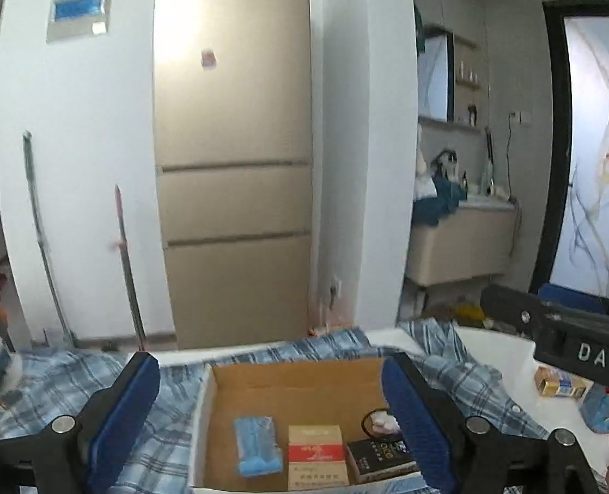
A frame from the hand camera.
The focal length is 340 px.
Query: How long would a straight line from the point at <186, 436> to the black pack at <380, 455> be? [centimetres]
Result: approx 21.5 centimetres
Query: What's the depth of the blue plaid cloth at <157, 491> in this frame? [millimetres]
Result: Somewhere near 241 millimetres.
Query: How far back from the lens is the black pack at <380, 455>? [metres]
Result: The camera is 0.285 metres from the black pack at <380, 455>.
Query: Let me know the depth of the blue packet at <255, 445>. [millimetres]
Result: Roughly 282 millimetres from the viewpoint.
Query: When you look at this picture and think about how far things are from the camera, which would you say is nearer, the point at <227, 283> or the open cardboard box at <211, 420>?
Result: Closer: the open cardboard box at <211, 420>
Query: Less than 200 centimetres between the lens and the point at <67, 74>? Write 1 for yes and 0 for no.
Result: 1
